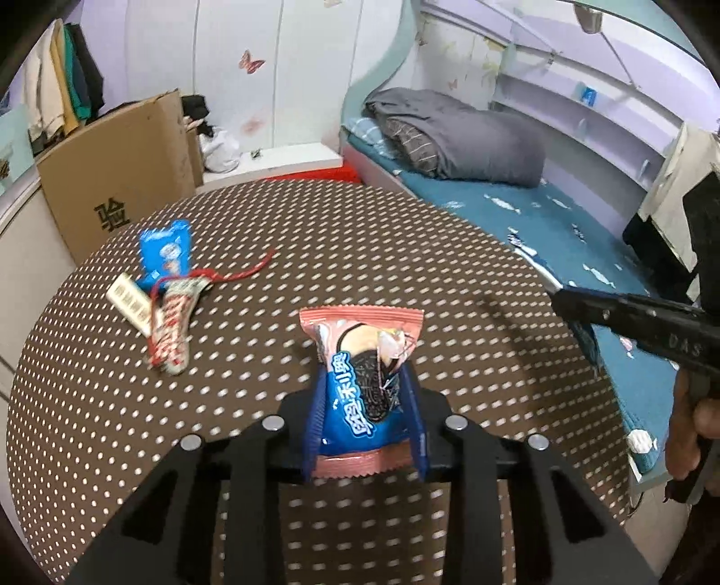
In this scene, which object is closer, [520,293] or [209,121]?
[520,293]

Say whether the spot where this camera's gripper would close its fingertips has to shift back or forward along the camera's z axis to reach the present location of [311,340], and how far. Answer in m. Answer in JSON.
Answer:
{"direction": "forward", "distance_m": 0.040}

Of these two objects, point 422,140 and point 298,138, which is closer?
point 422,140

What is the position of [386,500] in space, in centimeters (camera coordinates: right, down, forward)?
(1.2, 10.0, 11.1)

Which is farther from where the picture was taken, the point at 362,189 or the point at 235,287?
the point at 362,189

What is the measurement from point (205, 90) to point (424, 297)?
1.412 meters

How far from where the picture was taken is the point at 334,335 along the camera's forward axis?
12.7cm

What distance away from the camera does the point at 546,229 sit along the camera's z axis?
36.51 inches

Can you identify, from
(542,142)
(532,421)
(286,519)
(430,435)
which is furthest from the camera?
(542,142)

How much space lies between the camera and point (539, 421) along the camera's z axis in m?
0.143

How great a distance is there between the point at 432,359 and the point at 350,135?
146.8 centimetres

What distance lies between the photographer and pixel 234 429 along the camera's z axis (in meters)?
0.125

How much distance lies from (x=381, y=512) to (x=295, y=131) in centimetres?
155.9

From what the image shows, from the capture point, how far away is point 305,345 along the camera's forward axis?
168 mm

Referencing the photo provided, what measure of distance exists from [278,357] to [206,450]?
0.320 ft

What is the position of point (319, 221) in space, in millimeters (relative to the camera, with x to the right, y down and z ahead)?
(-41, -76, 258)

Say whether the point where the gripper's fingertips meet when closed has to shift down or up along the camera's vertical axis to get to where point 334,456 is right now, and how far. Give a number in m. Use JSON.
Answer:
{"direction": "down", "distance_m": 0.027}

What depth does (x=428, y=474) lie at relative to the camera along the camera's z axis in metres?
0.064

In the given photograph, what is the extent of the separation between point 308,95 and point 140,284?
4.648ft

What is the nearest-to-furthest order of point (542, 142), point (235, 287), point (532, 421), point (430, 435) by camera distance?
1. point (430, 435)
2. point (532, 421)
3. point (235, 287)
4. point (542, 142)

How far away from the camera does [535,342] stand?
186 mm

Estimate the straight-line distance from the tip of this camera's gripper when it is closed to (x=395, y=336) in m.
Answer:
0.024

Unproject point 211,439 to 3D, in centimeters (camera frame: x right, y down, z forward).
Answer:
(-8.1, 7.5, 11.9)

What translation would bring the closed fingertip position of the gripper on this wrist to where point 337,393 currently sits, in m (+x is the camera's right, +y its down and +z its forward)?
(-0.010, 0.003, -0.023)

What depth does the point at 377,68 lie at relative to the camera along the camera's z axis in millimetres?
1103

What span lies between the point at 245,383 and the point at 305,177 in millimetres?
1174

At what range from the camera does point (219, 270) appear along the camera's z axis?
0.665 feet
